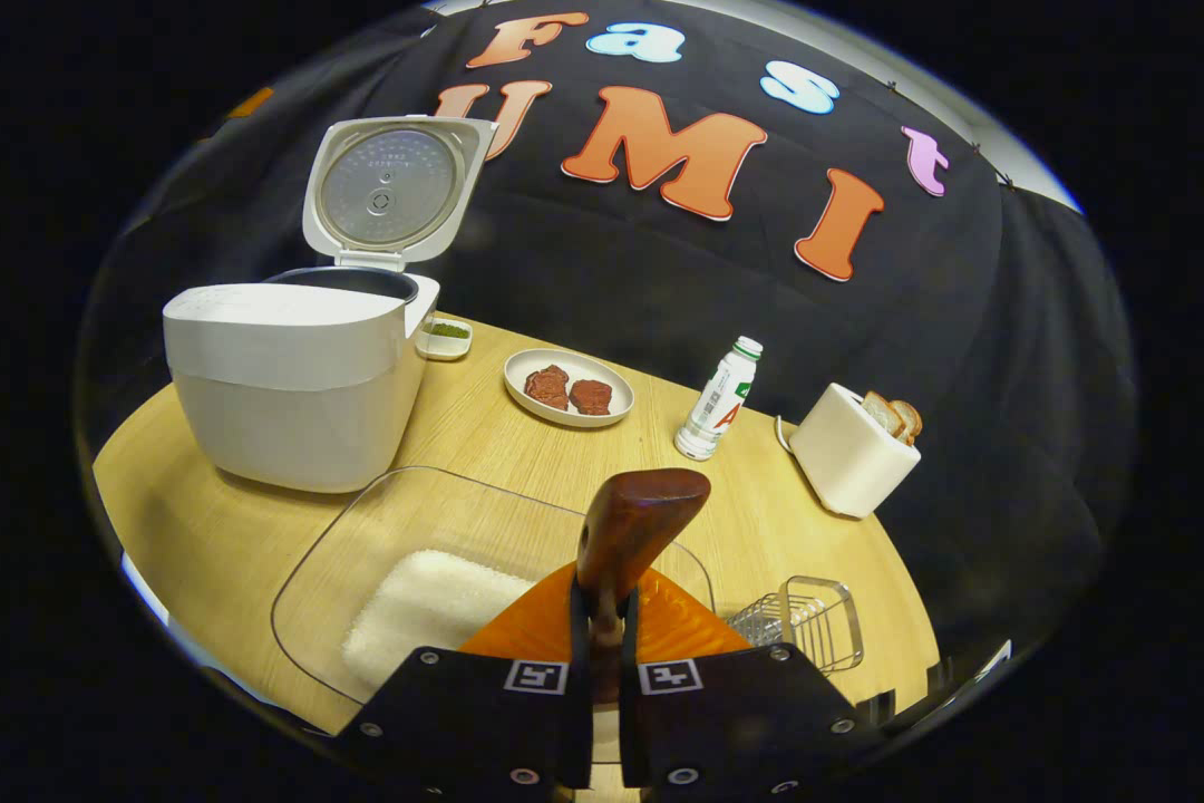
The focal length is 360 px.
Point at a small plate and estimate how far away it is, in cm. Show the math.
Pixel: (526, 360)
Edges: (504, 374), (632, 403)
Apparent span = sqrt((632 - 504)^2 + (403 - 374)^2) = 131 px
Actual span: about 20.4 cm
Distance from the camera = focal length * actual span / apparent span = 360 * 20.4 / 131 = 56.1 cm
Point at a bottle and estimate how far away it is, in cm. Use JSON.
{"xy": [725, 394], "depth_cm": 44.6}
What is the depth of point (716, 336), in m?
0.748
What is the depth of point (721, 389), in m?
0.448
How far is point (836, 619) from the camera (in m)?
0.259
